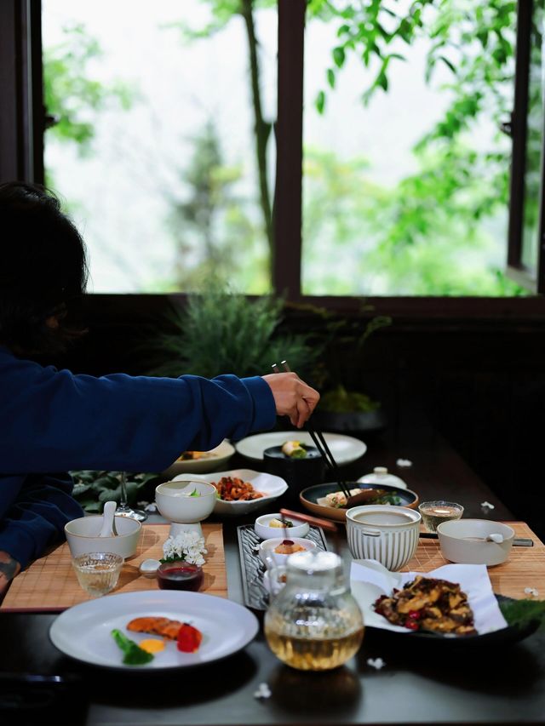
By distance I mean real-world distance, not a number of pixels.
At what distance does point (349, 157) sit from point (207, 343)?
153 inches

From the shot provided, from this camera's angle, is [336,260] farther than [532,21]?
Yes

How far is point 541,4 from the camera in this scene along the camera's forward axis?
304 cm

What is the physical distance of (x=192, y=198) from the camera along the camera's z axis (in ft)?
20.7

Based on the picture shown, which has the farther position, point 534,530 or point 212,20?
point 212,20

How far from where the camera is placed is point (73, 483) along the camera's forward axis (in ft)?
6.02

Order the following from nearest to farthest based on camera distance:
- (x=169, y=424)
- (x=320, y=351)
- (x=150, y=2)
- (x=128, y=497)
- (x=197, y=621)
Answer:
(x=197, y=621) → (x=169, y=424) → (x=128, y=497) → (x=320, y=351) → (x=150, y=2)

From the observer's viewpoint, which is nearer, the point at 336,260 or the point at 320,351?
the point at 320,351

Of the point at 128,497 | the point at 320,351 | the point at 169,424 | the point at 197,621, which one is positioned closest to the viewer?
the point at 197,621

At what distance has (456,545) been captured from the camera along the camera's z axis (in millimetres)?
1456

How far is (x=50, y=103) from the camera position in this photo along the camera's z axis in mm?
5730

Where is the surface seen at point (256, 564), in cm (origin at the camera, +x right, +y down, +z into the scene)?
(-3, 33, 145)

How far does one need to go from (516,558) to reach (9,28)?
2.39 m

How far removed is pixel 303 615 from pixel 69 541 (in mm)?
515

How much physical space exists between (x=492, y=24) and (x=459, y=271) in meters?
3.13

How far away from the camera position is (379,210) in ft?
20.6

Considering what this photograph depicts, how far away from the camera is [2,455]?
1345 millimetres

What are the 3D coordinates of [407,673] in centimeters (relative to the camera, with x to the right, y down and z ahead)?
(16, 38, 108)

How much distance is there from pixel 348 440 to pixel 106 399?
3.59 feet

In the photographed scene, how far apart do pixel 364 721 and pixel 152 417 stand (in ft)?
1.93

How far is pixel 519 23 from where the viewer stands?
124 inches

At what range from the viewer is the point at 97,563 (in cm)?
133

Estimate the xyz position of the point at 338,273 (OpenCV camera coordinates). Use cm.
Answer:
(48, -65, 646)
